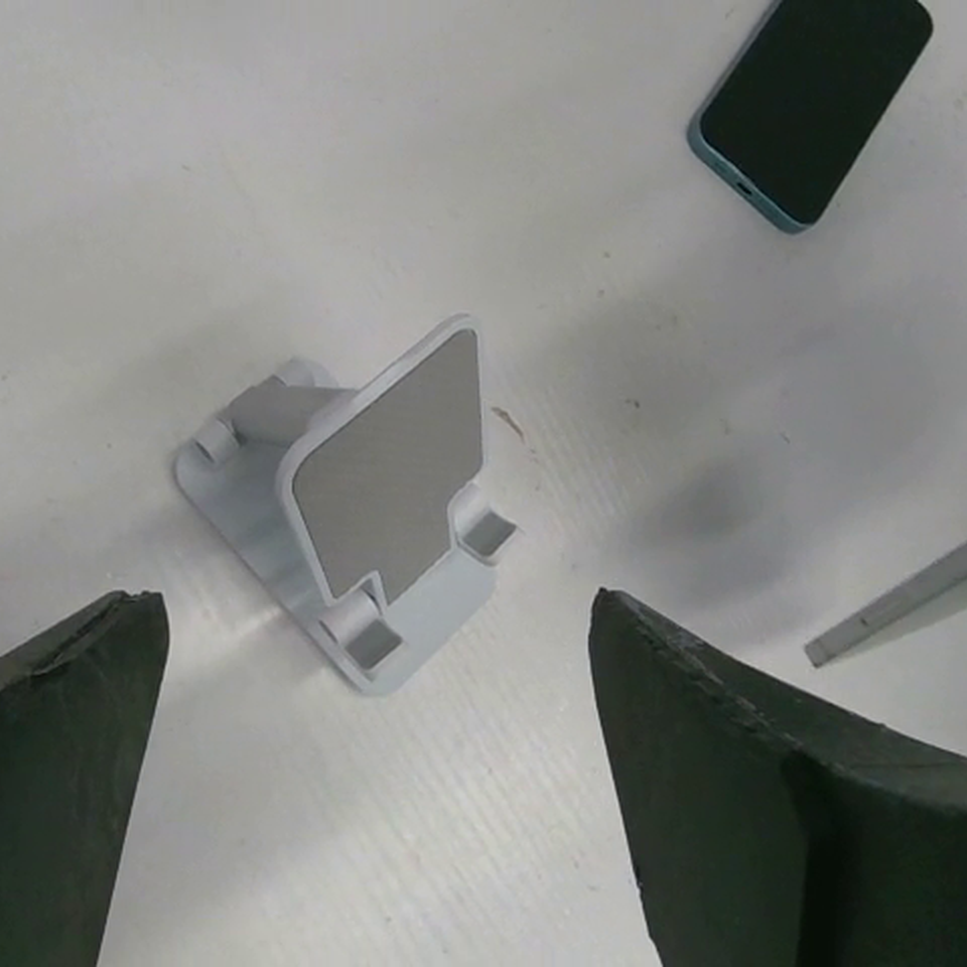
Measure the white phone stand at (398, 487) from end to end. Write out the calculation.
True span ≈ 10.7 cm
Endpoints: (290, 362), (490, 593)
Span in the image = √((490 - 290)² + (593 - 362)²) = 306 px
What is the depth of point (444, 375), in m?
0.207
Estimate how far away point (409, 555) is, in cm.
24.8
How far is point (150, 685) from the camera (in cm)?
14.0
